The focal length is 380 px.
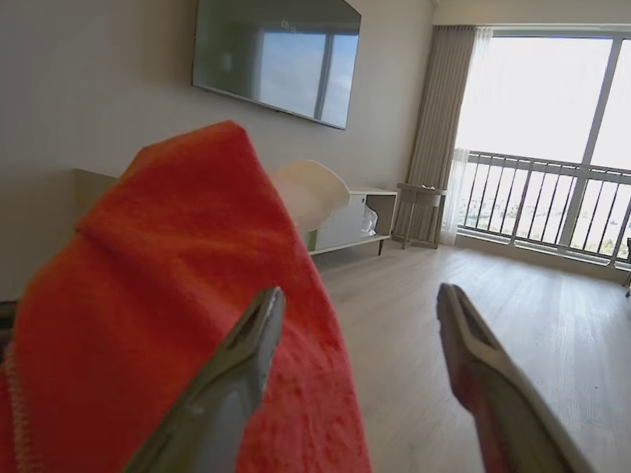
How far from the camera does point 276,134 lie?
80.69 inches

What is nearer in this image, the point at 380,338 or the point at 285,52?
the point at 380,338

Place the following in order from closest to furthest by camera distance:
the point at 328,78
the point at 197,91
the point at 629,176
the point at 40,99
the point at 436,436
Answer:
the point at 436,436 → the point at 40,99 → the point at 197,91 → the point at 328,78 → the point at 629,176

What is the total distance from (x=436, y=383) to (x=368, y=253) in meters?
1.591

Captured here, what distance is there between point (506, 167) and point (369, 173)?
1.287 metres

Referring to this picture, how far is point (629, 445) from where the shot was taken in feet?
3.105

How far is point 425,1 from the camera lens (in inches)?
118.01

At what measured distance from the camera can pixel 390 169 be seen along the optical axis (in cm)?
319.4

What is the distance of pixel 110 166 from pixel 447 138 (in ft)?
8.664

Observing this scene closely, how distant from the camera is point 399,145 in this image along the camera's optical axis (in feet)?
10.526

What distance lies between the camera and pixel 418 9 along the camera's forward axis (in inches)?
115.48

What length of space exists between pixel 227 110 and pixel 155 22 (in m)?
0.434

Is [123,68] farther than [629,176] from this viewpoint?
No

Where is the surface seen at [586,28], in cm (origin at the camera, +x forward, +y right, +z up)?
(265.1, 203.3, 157.5)

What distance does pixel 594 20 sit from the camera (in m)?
2.521

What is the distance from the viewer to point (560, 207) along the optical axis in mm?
3027

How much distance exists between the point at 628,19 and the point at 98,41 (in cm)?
321.9

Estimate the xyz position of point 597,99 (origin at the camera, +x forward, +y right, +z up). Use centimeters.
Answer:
(277.4, 220.5, 107.5)

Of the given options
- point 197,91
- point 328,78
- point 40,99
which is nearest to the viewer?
point 40,99

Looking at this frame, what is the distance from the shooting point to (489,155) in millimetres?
3279

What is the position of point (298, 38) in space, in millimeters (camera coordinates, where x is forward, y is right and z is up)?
(1924, -84, 985)

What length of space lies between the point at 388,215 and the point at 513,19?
1858 mm
